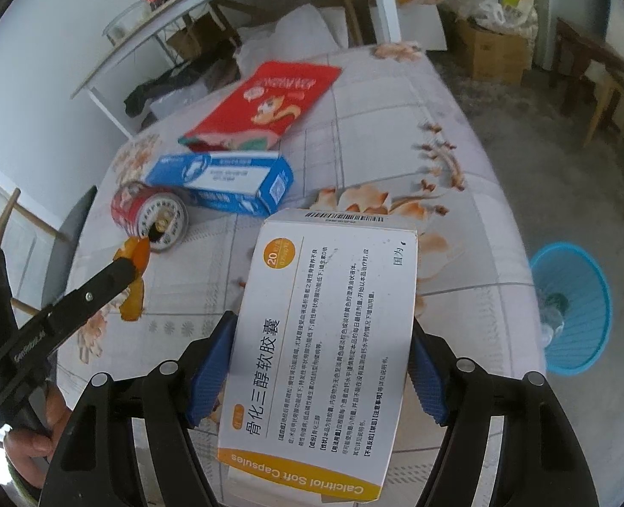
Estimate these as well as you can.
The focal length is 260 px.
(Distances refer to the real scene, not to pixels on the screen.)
(1) Length of the straight line joining point column 428, row 73 and point column 280, row 41?
Solution: Straight line: 39.9 inches.
(2) Find the depth of point column 204, row 237.
Solution: Around 8.0 inches.
(3) From the camera, how far is point column 264, row 334?
Solution: I'd say 4.1 inches.
(4) Let me know whether point column 274, row 257 is farther from the camera than 2 inches.
Solution: yes
(5) Tell me the distance from the camera to point column 280, row 41.
Solution: Close to 35.2 inches.
(6) What is the Euclidean distance between point column 310, row 283 and point column 274, row 257?
Solution: Best guess: 0.8 inches.
(7) farther from camera: point column 351, row 31 than point column 428, row 73?
Solution: yes
(8) Are the camera and point column 310, row 283 separated by more than 2.6 inches?
Solution: yes
